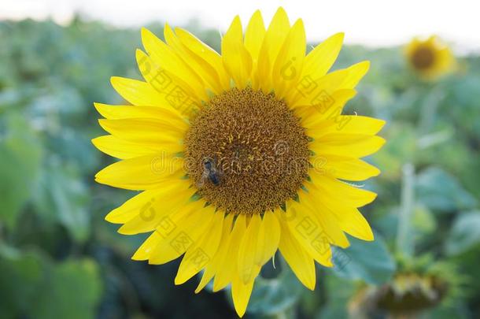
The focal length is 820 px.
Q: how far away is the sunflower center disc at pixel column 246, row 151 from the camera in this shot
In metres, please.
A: Approximately 0.556 m.
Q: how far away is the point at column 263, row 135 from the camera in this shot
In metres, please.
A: Approximately 0.554 m.
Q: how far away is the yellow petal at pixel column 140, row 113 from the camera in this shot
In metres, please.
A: Approximately 0.536 m.
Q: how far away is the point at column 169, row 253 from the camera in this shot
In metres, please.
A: Approximately 0.534 m.
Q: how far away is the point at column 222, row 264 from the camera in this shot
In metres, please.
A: Approximately 0.538 m.
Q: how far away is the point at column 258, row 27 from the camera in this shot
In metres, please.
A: Approximately 0.520 m.
